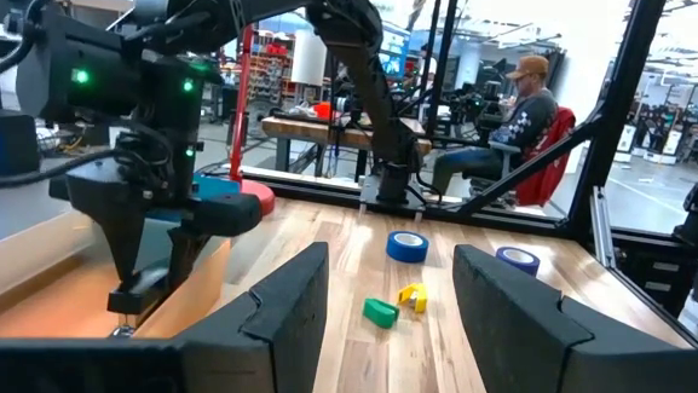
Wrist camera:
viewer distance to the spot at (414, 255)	0.584 meters
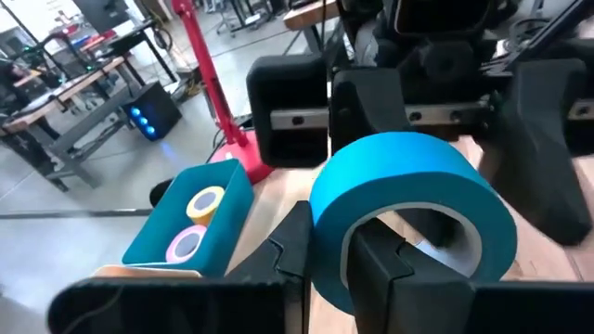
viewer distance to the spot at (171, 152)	2.845 meters
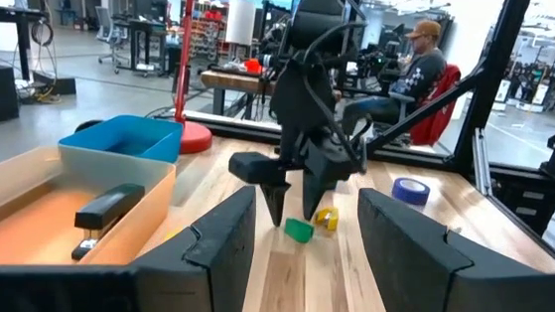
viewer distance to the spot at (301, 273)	0.378 meters
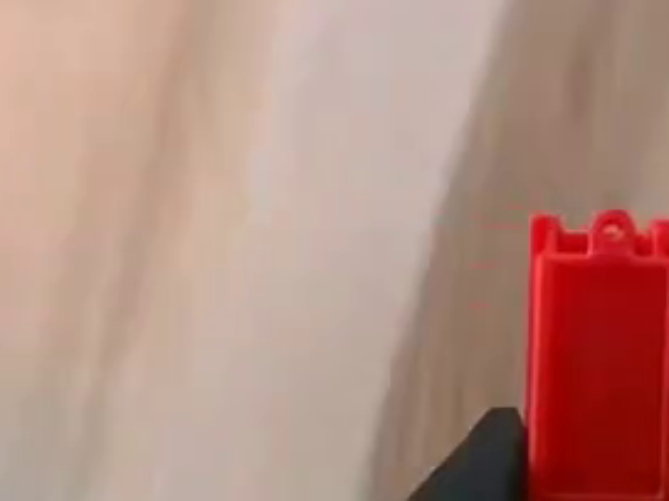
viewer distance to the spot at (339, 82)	0.157 meters
